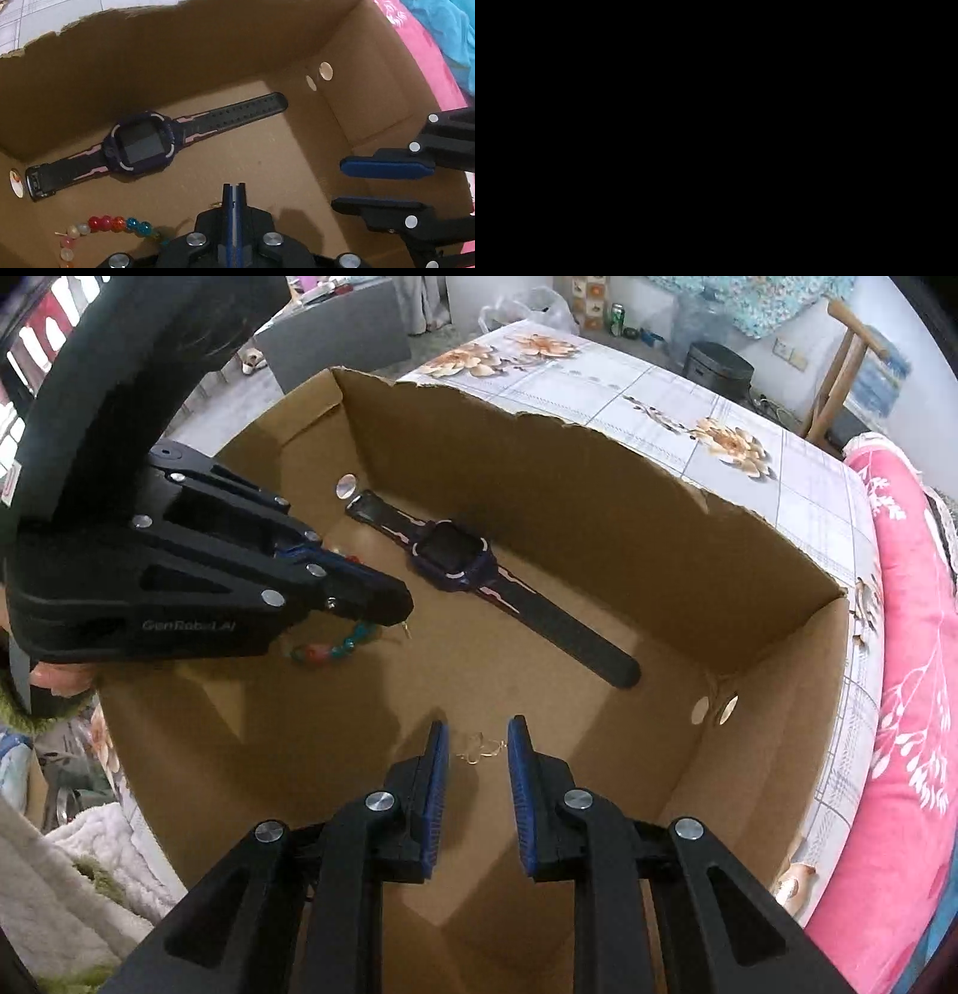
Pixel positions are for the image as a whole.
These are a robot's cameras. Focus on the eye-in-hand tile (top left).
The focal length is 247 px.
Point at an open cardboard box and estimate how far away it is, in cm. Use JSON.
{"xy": [160, 64], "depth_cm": 13.7}
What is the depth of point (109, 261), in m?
0.062
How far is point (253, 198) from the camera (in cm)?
19.1
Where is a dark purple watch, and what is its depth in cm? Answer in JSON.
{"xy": [142, 147], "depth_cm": 16.5}
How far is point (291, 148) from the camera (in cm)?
21.8
